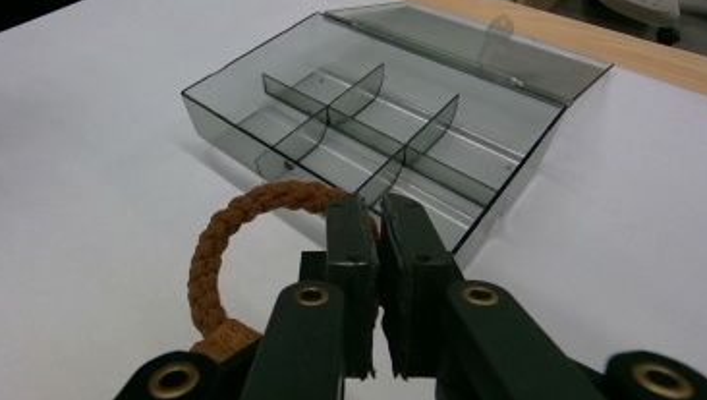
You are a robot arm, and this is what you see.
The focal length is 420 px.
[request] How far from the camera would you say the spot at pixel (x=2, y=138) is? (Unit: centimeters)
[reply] 28.7 cm from the camera.
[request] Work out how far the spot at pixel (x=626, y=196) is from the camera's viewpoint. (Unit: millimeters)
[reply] Approximately 243 mm.
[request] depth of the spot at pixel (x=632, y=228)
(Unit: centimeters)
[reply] Roughly 22.9 cm.
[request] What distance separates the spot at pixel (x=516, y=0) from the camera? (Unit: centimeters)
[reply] Roughly 136.1 cm.
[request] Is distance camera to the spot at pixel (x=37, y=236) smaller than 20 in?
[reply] Yep
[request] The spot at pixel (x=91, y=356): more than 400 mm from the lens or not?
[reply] Nope
